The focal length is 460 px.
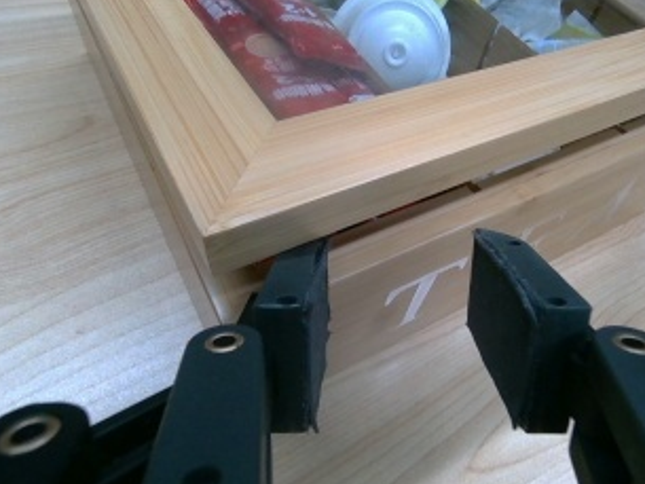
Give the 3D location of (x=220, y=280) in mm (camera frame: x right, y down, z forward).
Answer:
(-19, 7, 88)

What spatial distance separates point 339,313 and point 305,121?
4.6 centimetres

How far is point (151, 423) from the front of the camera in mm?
68

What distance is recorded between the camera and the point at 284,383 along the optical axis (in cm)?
7.6

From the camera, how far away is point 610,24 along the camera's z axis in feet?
0.652

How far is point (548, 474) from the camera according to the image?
0.156m

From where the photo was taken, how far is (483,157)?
3.78 inches

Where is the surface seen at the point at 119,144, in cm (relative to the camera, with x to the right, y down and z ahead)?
(-9.8, -4.7, 22.9)

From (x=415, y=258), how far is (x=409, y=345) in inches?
3.25

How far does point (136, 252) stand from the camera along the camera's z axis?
0.640ft

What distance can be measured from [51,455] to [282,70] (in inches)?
4.82

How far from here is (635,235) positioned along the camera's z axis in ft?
0.737

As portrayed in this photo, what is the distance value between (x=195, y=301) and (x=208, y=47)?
94 mm

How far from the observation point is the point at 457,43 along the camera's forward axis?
7.97 inches

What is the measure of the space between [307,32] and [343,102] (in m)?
0.031

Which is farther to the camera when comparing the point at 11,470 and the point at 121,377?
the point at 121,377

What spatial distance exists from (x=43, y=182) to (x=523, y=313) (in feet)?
0.696

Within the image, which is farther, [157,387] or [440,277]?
[157,387]

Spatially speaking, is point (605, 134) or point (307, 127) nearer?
point (307, 127)

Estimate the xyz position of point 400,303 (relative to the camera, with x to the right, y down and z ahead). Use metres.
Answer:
(0.025, 0.019, 0.142)

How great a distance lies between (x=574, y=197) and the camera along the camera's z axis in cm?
15.1

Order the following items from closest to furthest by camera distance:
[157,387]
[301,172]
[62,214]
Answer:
[301,172] → [157,387] → [62,214]

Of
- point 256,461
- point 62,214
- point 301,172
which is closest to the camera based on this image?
point 256,461
